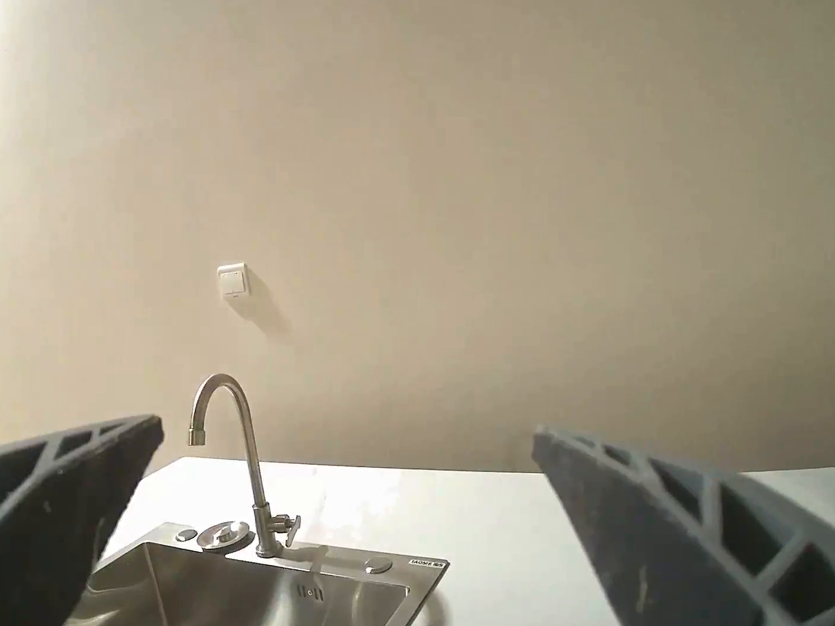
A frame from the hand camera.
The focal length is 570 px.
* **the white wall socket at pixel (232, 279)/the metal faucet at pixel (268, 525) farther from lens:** white wall socket
